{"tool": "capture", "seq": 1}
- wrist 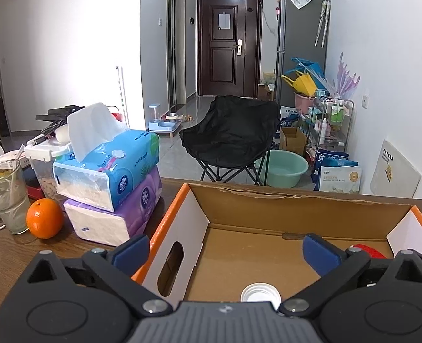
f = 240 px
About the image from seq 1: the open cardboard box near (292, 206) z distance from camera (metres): 0.29
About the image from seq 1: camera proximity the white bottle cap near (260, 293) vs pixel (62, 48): white bottle cap near (260, 293)
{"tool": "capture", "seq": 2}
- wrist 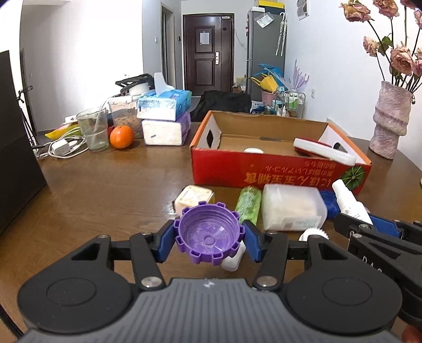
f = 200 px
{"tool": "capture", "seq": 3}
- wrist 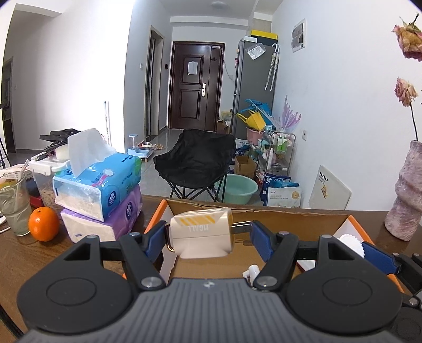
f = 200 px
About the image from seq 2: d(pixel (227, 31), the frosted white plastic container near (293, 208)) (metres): 4.69
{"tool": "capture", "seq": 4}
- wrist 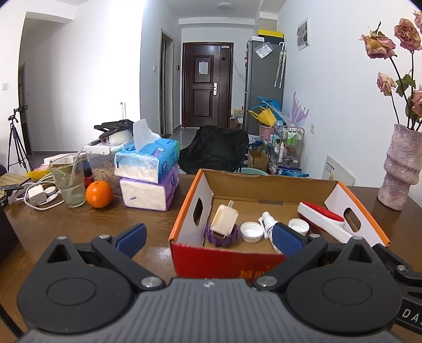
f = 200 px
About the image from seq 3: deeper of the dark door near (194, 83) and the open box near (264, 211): dark door
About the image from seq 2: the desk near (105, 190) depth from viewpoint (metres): 0.33
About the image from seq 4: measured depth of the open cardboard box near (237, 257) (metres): 0.21
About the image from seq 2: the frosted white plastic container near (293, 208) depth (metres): 0.23
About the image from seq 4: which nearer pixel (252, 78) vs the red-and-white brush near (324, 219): red-and-white brush near (324, 219)
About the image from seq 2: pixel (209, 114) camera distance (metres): 0.46
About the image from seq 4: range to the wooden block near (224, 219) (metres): 0.30
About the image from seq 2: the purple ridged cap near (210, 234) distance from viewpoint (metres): 0.15
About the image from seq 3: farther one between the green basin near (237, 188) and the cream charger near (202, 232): green basin
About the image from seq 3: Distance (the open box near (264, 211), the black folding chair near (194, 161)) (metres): 1.30
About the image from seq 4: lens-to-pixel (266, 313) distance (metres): 0.04
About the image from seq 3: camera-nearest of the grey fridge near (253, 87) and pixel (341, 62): pixel (341, 62)
